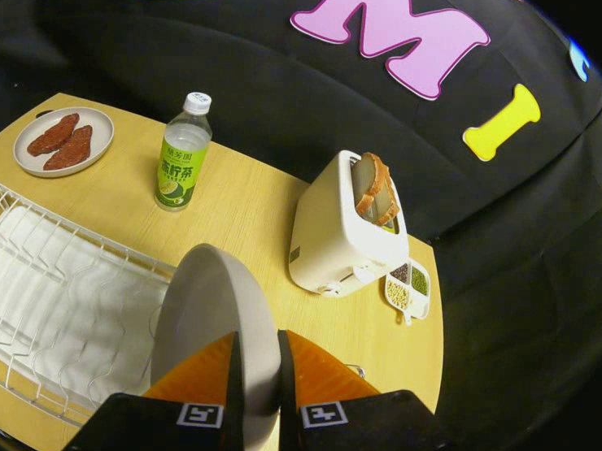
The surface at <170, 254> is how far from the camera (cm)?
Depth: 34.0 centimeters.
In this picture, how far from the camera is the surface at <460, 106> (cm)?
About 47.9 centimeters from the camera.
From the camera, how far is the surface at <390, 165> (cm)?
Maybe 65.0 centimeters.
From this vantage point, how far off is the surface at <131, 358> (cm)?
About 22.8 centimeters.
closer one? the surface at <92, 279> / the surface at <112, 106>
The surface at <92, 279> is nearer the lens.
